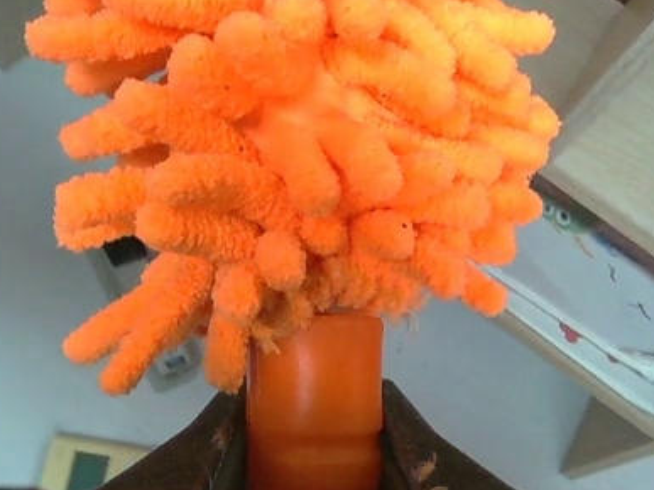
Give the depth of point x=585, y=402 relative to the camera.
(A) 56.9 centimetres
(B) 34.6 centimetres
(A)
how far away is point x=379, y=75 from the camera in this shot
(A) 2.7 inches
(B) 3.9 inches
(B)
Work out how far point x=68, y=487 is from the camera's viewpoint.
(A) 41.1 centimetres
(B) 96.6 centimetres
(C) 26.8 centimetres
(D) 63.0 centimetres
(A)
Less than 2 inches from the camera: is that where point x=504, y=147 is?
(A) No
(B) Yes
(A)
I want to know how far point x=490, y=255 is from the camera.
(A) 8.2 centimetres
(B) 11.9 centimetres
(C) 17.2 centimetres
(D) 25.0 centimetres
(B)
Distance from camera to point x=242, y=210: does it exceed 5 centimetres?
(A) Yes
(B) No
(A)
